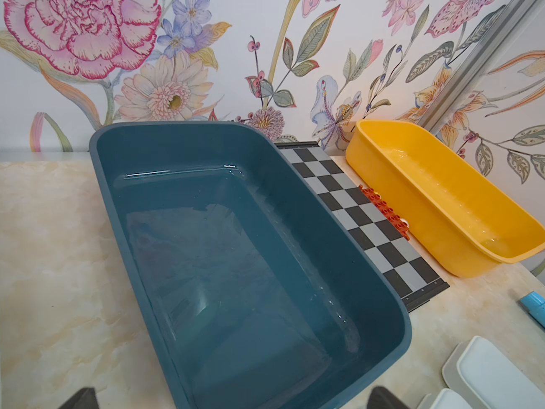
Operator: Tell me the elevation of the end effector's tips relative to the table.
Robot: 17.1 cm.
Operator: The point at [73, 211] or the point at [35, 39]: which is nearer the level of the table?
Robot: The point at [73, 211].
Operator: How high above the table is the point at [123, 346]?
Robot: 0.0 cm.
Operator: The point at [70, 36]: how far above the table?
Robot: 12.6 cm.
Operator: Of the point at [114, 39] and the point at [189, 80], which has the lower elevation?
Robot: The point at [189, 80].
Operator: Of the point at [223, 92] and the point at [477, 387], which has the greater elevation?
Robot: The point at [223, 92].
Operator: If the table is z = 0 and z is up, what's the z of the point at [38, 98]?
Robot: 5.5 cm.
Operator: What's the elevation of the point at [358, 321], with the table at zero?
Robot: 2.2 cm.
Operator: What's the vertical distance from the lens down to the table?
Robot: 27.2 cm.
